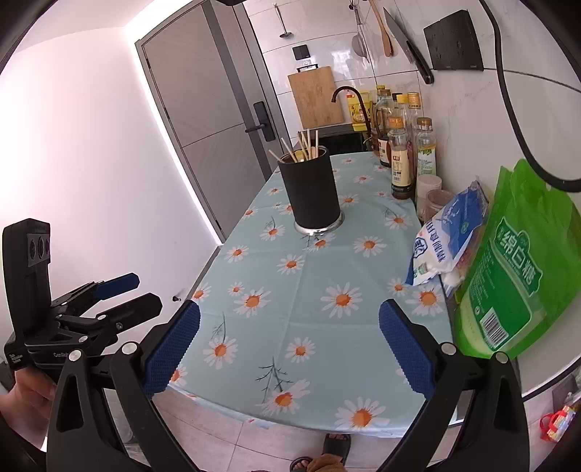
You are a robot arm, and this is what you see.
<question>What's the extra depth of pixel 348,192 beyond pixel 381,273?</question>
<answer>by 24.3 centimetres</answer>
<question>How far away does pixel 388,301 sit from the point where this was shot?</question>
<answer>Looks like 10.4 centimetres.</answer>
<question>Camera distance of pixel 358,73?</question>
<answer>Maybe 95.3 centimetres.</answer>
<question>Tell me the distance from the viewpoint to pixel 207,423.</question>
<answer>88.1 centimetres or so.</answer>
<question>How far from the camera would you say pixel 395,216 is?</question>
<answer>Pixel 395,216 sits about 45.2 centimetres away.</answer>
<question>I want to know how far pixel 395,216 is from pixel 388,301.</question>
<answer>About 40.4 centimetres.</answer>
